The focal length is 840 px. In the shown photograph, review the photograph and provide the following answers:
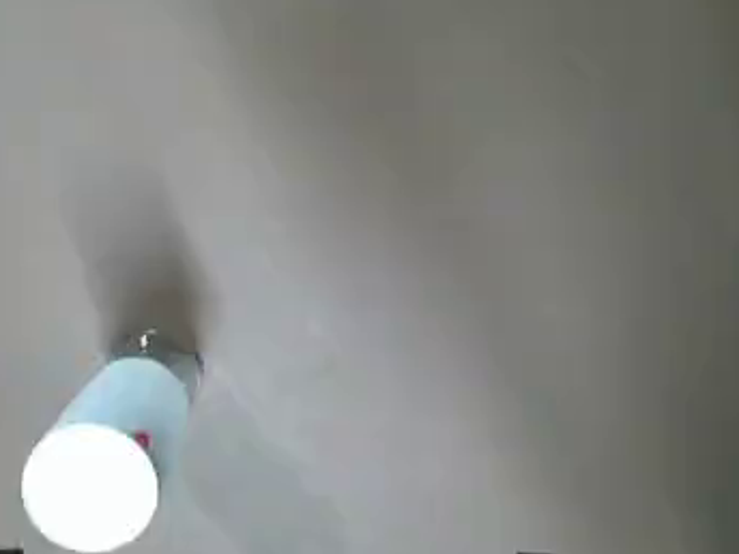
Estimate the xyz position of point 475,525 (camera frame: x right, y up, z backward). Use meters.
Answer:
(0.071, -0.167, -0.560)

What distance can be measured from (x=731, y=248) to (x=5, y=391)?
1.548ft

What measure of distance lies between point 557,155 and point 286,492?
277 millimetres

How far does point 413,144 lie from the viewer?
515 mm

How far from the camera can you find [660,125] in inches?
20.79

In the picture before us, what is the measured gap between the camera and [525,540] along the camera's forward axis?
56.5cm

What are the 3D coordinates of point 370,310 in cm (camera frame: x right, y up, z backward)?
(0.0, -2.1, -52.9)

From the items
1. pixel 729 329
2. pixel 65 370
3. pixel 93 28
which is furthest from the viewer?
pixel 729 329

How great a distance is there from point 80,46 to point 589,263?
13.37 inches

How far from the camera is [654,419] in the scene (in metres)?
0.560

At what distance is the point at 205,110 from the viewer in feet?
1.637

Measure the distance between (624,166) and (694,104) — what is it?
5.7 centimetres

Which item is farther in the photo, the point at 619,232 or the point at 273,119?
the point at 619,232

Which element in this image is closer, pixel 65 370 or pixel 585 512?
pixel 65 370

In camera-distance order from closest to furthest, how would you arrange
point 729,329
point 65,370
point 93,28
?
point 93,28, point 65,370, point 729,329

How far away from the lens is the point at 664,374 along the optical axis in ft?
1.823

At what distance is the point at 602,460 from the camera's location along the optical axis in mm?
561

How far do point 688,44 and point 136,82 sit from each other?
13.21 inches

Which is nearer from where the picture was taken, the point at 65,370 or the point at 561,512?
the point at 65,370

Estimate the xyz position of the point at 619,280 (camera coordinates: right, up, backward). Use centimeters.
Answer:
(15.9, -0.2, -54.2)

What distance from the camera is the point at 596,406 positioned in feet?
1.819

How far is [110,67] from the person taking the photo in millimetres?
489

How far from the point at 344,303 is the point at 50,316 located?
0.184 meters
